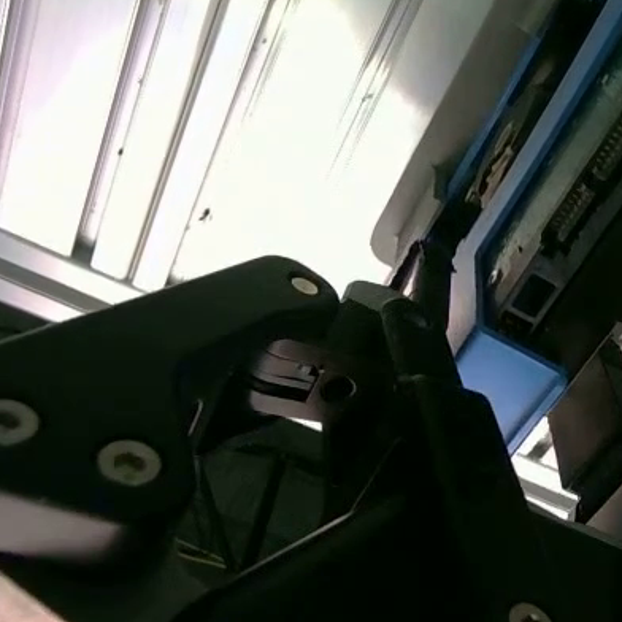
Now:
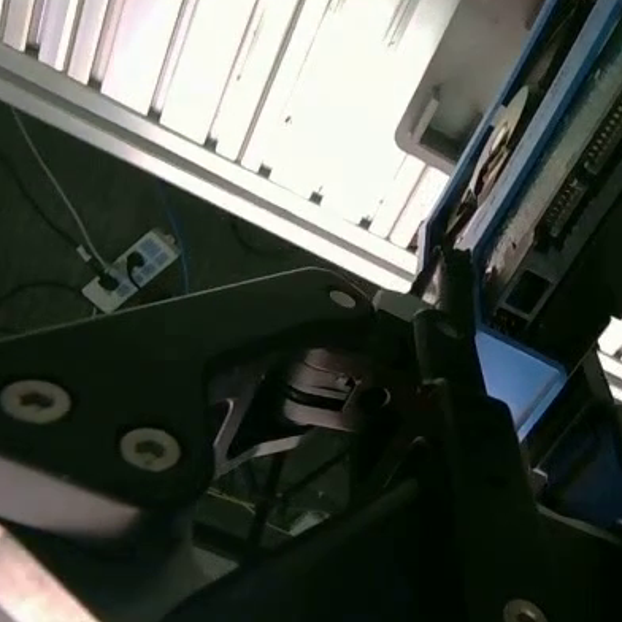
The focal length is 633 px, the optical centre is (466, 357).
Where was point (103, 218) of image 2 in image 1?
hidden
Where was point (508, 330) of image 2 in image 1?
moved
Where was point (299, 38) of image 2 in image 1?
[211, 91]
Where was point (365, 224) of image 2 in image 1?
hidden
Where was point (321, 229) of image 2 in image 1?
hidden
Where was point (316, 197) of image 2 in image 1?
hidden
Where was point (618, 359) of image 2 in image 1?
out of view
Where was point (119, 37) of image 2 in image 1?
out of view
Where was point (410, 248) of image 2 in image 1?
hidden
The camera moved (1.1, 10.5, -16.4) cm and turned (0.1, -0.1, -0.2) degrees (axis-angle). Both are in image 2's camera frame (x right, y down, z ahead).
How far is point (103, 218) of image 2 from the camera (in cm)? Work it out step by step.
In image 1: hidden, so can't triangulate
Depth by eye ≈ 129.9 cm
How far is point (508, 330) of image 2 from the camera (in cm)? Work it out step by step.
In image 1: it moved, so can't triangulate
Depth by eye ≈ 12.1 cm
